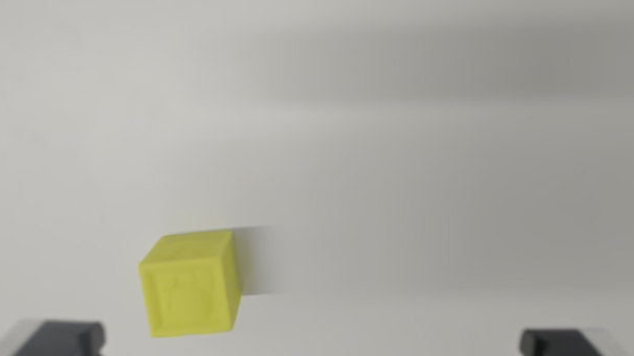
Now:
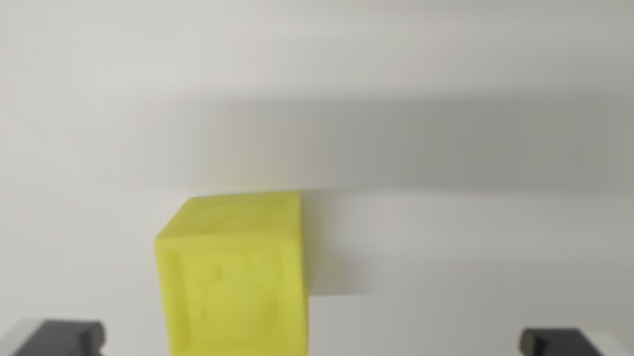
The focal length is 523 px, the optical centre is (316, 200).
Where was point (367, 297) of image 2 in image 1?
[278, 295]
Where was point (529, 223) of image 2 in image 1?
[376, 245]
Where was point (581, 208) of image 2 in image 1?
[407, 235]
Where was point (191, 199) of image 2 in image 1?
[163, 236]
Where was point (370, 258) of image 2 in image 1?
[278, 270]
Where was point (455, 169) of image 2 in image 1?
[327, 213]
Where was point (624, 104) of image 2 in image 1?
[425, 172]
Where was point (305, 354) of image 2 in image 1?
[230, 330]
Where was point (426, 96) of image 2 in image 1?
[305, 170]
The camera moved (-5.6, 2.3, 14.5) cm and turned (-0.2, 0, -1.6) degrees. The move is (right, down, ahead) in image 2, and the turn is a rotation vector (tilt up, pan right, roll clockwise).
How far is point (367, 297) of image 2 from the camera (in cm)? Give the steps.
Match in image 1: (278, 295)
Lens distortion: small
Without the rotation = (278, 295) rotated by (0.2, 0, 1.6) degrees = (275, 292)
Shift in x = 275 - 367 = -92 px
Pixels from centre = 275 - 316 = -41 px
Depth = (focal length * move right - pixels from centre * move ahead) / shift = (523 * (-5.6) - (-41) * 14.5) / (-92) = (-2928.8 - (-594.5)) / (-92) = -2334.3 / (-92) = 25.4 cm
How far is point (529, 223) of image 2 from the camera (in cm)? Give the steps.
Match in image 1: (376, 245)
Lens distortion: small
Without the rotation = (376, 245) rotated by (0.2, 0, 1.6) degrees = (375, 245)
Shift in x = 375 - 529 = -154 px
Pixels from centre = 375 - 316 = 59 px
Depth = (focal length * move right - pixels from centre * move ahead) / shift = (523 * (-5.6) - 59 * 14.5) / (-154) = (-2928.8 - 855.5) / (-154) = -3784.3 / (-154) = 24.6 cm
